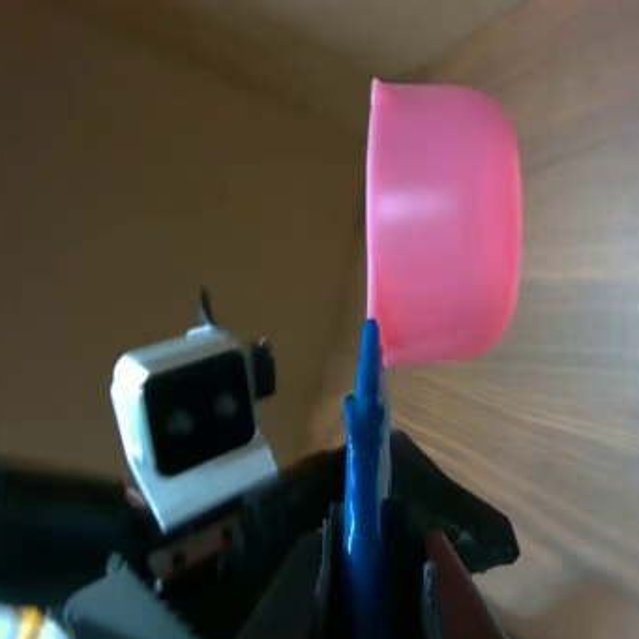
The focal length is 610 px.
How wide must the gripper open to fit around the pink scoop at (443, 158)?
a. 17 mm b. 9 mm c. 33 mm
c.
